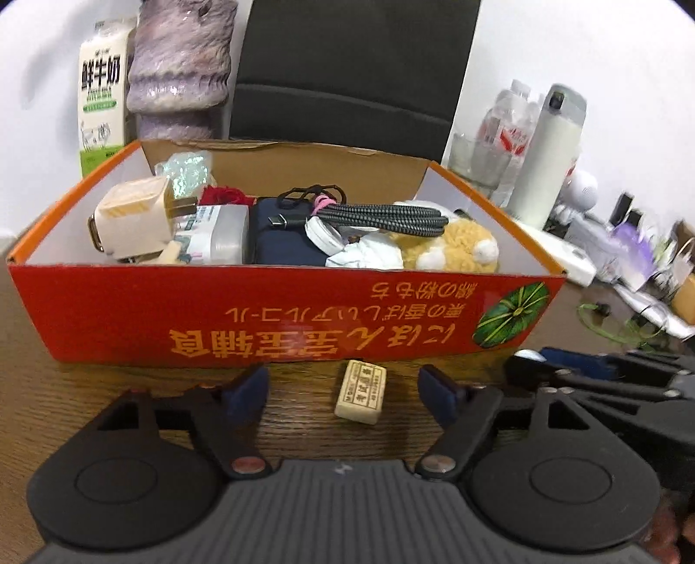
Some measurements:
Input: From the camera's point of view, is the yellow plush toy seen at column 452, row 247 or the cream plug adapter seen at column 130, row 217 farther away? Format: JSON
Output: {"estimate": "yellow plush toy"}
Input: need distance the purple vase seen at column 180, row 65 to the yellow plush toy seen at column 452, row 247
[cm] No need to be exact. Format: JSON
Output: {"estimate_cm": 33}
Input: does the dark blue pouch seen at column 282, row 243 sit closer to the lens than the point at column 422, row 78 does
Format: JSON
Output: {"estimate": true}
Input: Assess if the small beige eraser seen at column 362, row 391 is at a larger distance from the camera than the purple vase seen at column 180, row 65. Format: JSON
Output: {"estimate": false}
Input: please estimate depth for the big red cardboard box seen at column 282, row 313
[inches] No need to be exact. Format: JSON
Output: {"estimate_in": 6}
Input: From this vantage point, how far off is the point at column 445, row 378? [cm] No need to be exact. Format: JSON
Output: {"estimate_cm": 12}
